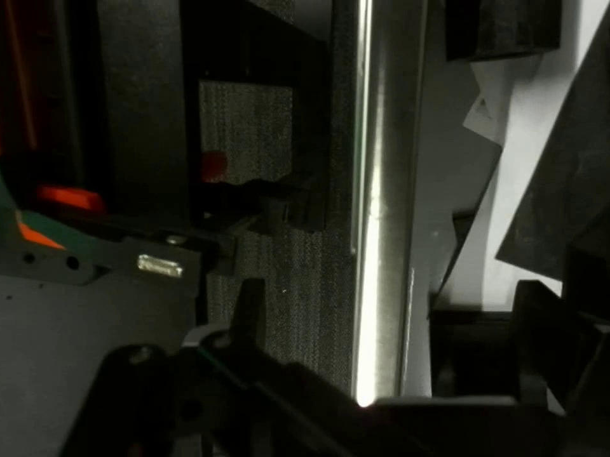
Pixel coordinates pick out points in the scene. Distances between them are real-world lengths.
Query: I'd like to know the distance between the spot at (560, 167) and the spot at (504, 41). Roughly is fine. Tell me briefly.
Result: ~3 in
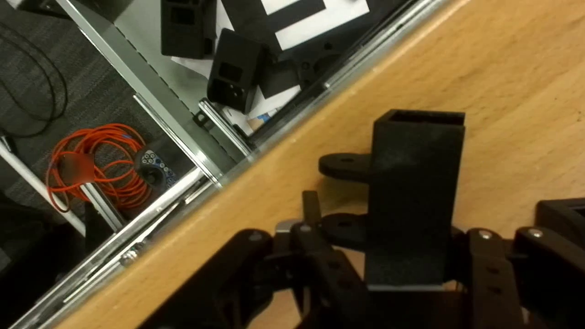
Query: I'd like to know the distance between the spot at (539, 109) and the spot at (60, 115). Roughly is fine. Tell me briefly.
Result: ~55 in
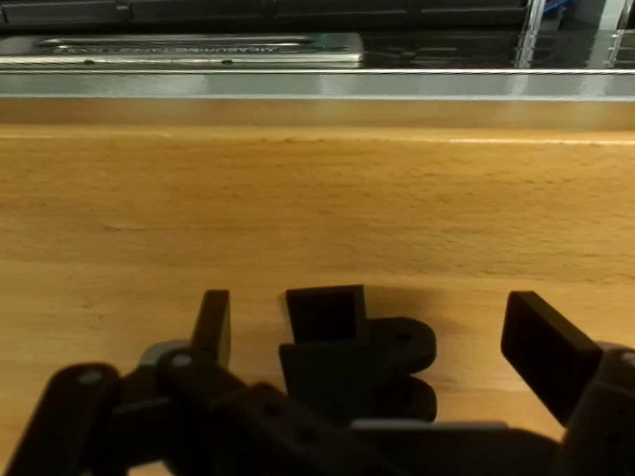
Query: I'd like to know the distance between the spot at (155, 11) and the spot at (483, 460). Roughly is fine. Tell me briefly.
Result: ~13 in
